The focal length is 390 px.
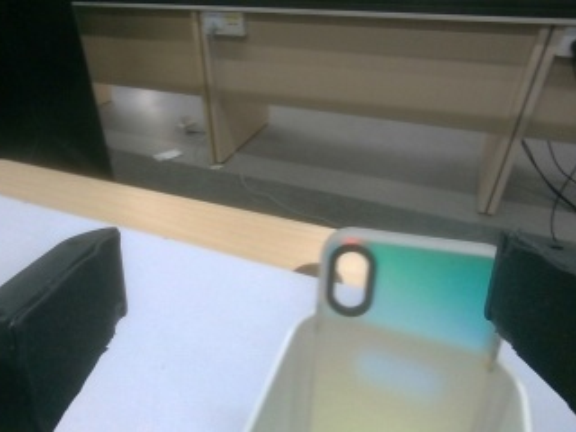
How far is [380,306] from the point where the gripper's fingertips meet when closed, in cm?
7.2

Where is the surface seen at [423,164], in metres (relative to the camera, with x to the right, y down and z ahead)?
(0.640, -0.243, 1.883)

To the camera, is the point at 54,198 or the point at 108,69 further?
the point at 108,69

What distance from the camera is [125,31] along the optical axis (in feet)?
5.40

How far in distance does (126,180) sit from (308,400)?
1.74 meters

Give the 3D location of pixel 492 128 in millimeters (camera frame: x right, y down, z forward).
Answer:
(716, -307, 1408)

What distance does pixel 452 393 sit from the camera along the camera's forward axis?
176 mm

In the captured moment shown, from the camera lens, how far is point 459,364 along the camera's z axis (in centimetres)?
16.9

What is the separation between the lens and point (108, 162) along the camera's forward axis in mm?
1434

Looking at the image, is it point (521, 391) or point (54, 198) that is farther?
point (54, 198)

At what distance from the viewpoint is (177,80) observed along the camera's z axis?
1.70 meters

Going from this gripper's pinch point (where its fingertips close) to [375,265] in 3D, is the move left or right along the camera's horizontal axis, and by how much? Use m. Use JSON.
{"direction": "right", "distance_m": 0.032}

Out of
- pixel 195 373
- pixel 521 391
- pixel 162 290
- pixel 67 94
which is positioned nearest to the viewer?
pixel 521 391

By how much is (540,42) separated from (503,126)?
11.20 inches

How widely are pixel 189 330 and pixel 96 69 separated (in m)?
1.89

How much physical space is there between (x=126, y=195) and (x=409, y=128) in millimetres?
2008

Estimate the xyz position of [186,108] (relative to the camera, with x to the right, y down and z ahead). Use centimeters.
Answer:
(-65.1, -68.3, 246.5)

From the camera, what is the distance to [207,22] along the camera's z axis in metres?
1.50

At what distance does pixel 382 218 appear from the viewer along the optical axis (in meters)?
1.53

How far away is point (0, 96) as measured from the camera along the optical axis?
1284 mm

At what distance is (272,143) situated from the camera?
2071 mm

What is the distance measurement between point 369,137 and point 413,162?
0.32 m

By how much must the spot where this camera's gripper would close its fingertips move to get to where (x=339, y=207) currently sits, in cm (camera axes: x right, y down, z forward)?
(20.1, -3.9, 147.8)

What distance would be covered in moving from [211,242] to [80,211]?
0.18 metres

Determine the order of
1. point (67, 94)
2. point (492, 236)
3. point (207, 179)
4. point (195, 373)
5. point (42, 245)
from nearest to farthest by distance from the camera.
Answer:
point (195, 373), point (42, 245), point (67, 94), point (492, 236), point (207, 179)

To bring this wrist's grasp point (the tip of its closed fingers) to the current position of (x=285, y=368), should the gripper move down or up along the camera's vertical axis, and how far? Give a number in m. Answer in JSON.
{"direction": "down", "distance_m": 0.061}

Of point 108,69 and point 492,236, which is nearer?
point 492,236
